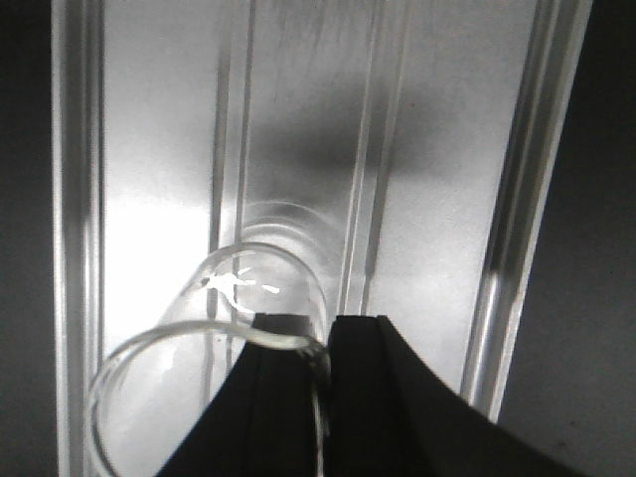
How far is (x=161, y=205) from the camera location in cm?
16.3

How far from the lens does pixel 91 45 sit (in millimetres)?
158

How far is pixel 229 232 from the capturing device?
164 mm

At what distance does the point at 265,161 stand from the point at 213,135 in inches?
0.73

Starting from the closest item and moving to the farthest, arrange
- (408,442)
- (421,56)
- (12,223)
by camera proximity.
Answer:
(408,442)
(421,56)
(12,223)

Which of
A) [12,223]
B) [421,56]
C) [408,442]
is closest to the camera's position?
[408,442]

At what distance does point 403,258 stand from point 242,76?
7.8cm

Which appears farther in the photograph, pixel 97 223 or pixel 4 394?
pixel 4 394

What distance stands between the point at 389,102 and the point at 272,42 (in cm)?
4.0

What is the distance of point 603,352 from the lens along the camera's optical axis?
0.17m

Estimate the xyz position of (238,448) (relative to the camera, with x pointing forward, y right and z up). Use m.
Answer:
(0.070, -0.011, -0.032)

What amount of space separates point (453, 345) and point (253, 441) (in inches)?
4.39

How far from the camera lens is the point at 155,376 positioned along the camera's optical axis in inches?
7.00

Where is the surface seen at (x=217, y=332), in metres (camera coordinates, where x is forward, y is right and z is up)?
(0.172, -0.035, -0.038)

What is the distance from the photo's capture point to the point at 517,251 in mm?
159

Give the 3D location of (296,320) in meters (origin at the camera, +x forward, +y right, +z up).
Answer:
(0.109, -0.005, -0.022)

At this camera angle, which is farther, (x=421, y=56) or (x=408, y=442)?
(x=421, y=56)

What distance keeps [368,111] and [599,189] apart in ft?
0.26

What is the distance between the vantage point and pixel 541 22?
147 mm

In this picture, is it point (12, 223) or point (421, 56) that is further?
point (12, 223)

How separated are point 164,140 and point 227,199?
27 millimetres

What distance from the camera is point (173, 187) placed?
0.16 meters

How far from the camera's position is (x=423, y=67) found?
15.1 cm
